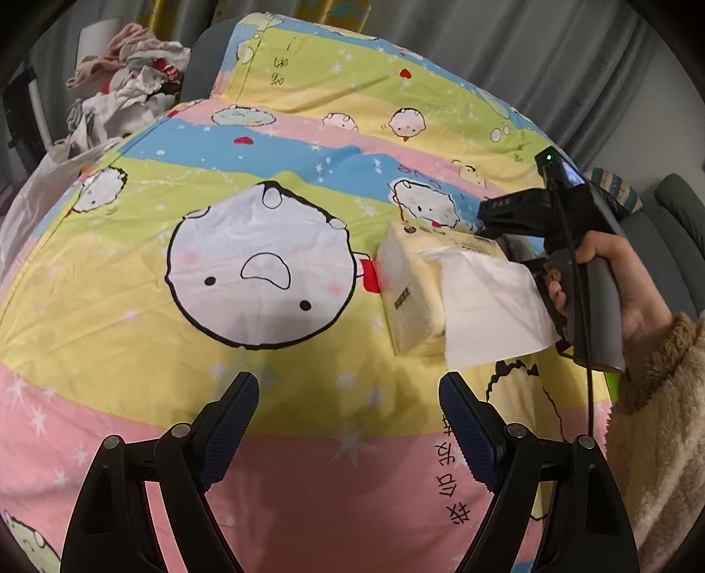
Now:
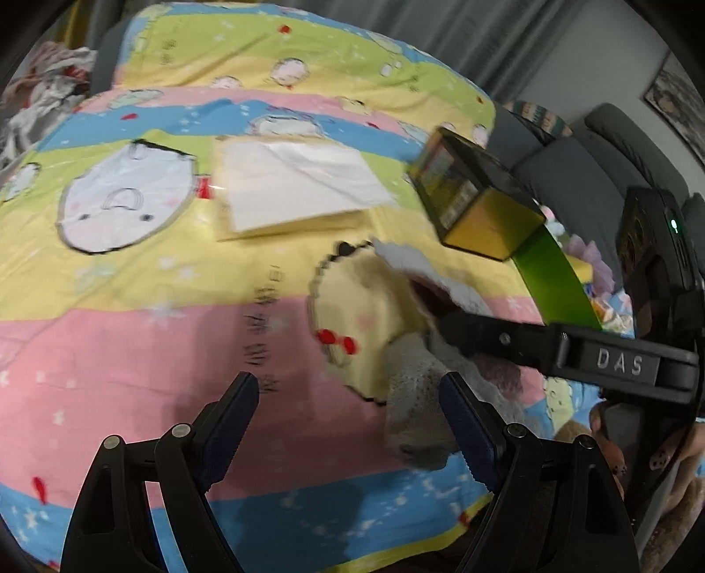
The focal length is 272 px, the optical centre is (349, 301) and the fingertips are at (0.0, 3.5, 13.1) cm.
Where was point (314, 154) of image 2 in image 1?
[499, 273]
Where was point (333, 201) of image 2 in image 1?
[526, 342]
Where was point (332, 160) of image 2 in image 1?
[514, 282]
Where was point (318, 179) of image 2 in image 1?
[511, 310]
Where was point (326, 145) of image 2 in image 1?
[508, 262]
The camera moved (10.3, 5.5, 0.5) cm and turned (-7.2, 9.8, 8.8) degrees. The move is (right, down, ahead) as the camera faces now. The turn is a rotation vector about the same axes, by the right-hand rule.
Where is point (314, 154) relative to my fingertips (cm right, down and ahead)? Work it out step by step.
In image 1: (499, 273)
Lens distortion: too large to triangulate
Depth by eye ≈ 19.0 cm
Right of the camera ≈ -2.7 cm
Down from the camera ≈ -11.6 cm
Offset = (right, down, depth) − fingertips = (-2.7, -11.6, 19.0) − (0.0, 3.5, 13.1) = (-2.7, -15.1, 5.9) cm
Between the fingers? no
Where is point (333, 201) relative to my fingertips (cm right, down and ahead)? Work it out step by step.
In image 1: (526, 342)
Lens distortion: too large to triangulate
Depth by eye ≈ 16.9 cm
Right of the camera ≈ -1.1 cm
Down from the camera ≈ -6.5 cm
Offset = (right, down, depth) − fingertips = (-1.1, -6.5, 16.9) − (0.0, 3.5, 13.1) = (-1.1, -10.0, 3.8) cm
Between the fingers? no
